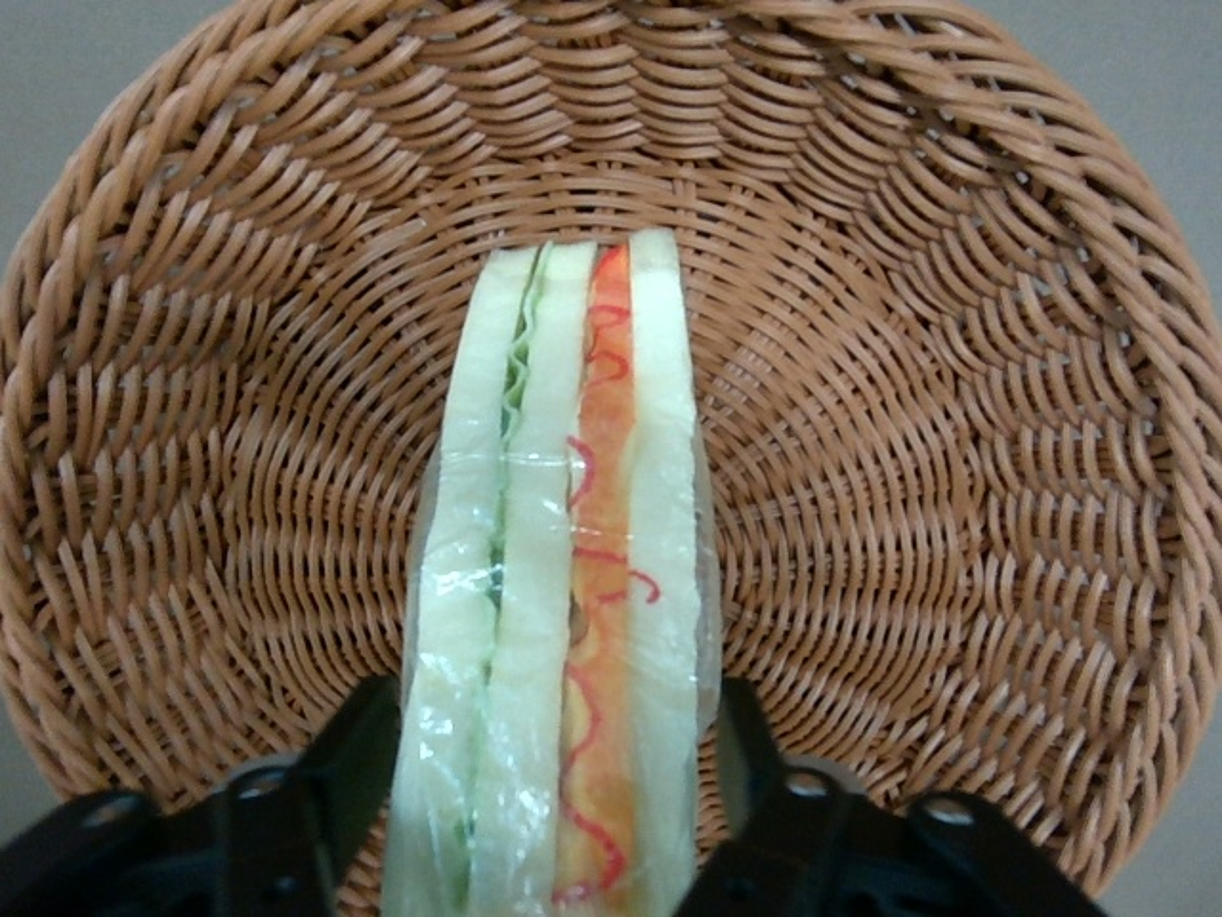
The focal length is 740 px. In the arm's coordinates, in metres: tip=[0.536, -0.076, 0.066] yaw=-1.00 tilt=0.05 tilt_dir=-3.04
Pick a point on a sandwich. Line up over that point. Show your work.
Sandwich: at (562, 554)
Where the gripper would land: (561, 705)
Offset right in the picture ≈ 0.004 m
Offset up in the picture ≈ 0.044 m
Picture right, in the arm's axes = (cos(yaw), sin(yaw)) = (cos(-1.00), sin(-1.00)) = (0.540, -0.841)
Picture up, in the arm's axes = (-sin(yaw), cos(yaw)) = (0.841, 0.540)
Move = offset right × picture right + offset up × picture up = 0.004 × (0.540, -0.841) + 0.044 × (0.841, 0.540) = (0.039, 0.020) m
Goal = tip + move = (0.536, -0.076) + (0.039, 0.020) = (0.575, -0.056) m
Distance to move = √(0.039² + 0.020²) = 0.044 m
Lined up already (within 0.02 m)? 0.044 ≥ 0.02, so no
